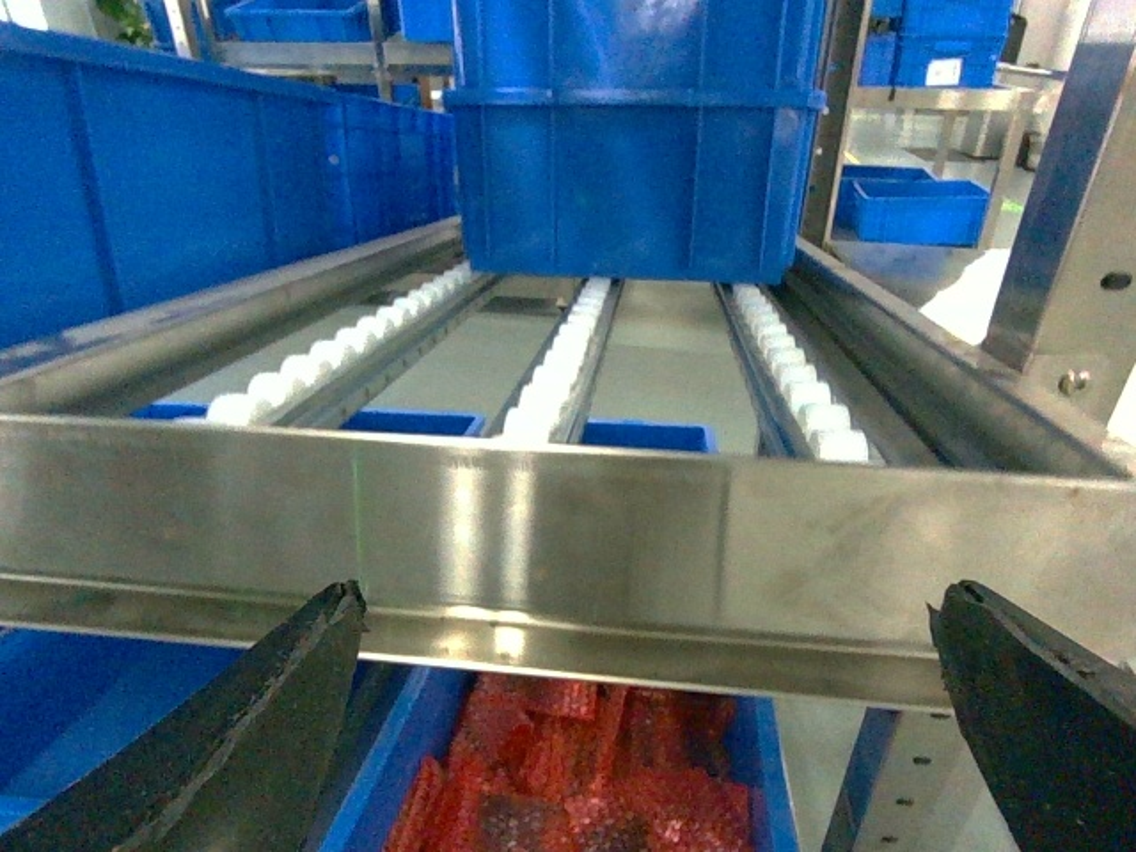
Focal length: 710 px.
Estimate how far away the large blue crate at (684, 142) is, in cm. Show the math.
Real size ~ 31.9 cm
Edges: (458, 142), (810, 142)
Apparent size = 810 - 458 = 352 px
Distance = focal length * real size / apparent size = 710 * 31.9 / 352 = 64.3 cm
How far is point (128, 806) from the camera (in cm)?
6.1
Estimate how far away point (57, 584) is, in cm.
28.7
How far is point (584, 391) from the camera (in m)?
0.405
